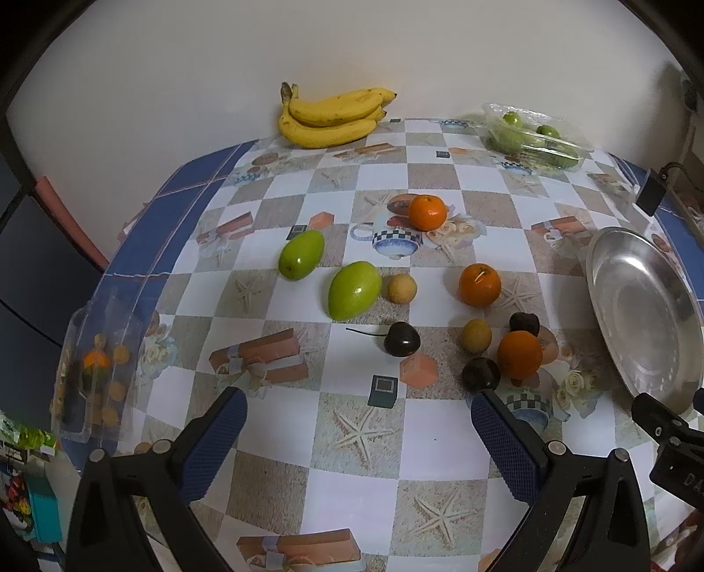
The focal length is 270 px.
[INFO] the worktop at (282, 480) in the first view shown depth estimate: 171 millimeters
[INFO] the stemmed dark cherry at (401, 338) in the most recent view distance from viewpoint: 198 millimeters
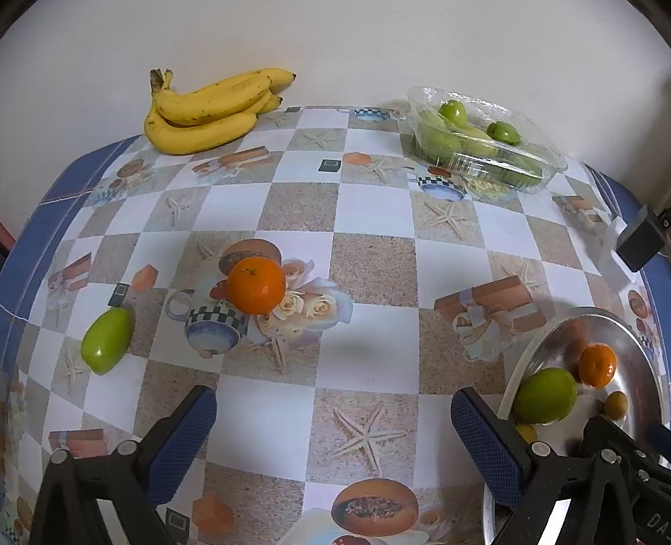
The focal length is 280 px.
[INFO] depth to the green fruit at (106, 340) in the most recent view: 154 millimeters
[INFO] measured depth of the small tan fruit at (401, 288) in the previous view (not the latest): 217 millimeters
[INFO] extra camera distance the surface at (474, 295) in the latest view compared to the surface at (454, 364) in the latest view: 26 millimeters
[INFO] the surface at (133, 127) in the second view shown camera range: 377 millimeters
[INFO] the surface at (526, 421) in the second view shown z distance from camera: 130 millimeters
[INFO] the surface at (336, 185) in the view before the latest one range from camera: 328 millimeters
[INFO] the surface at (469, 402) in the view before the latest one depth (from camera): 180 millimeters
